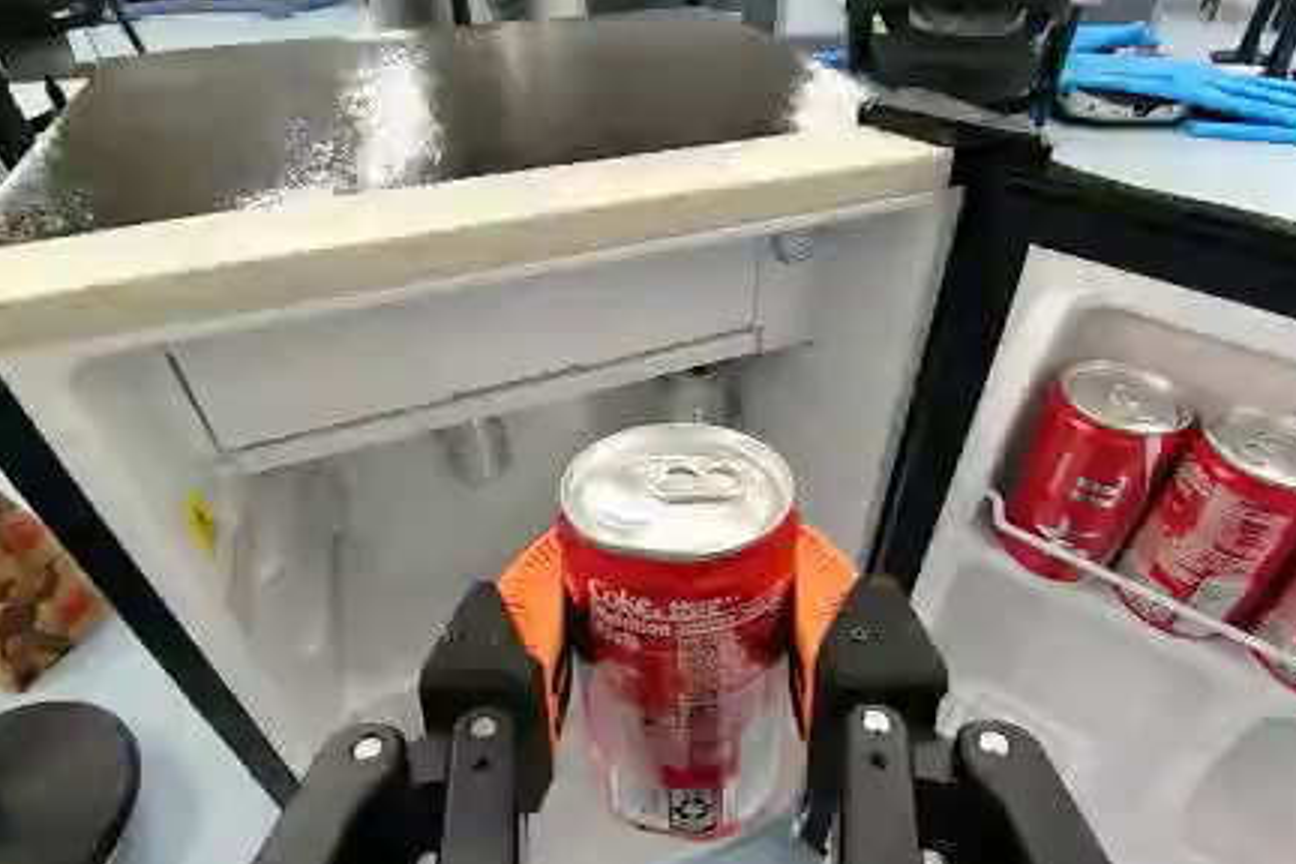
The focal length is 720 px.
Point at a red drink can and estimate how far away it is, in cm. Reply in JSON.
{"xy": [676, 511], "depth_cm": 16.7}
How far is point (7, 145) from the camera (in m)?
1.859
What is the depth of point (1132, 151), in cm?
266.8
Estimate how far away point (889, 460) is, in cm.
48.0
